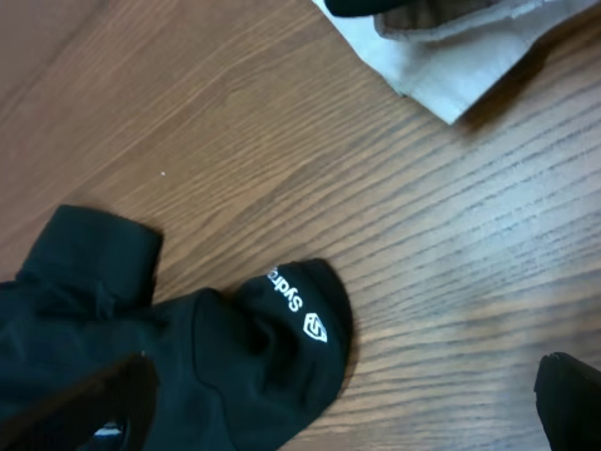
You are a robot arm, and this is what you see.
Is the black fabric located at <46, 326> inside 60cm of the manipulator's finger tips? (Y/N)

Y

Is the beige cloth located at <442, 45> inside 9cm of the manipulator's finger tips? (Y/N)

N

Is the sleeve located at <272, 338> inside 10cm of the manipulator's finger tips? (Y/N)

N

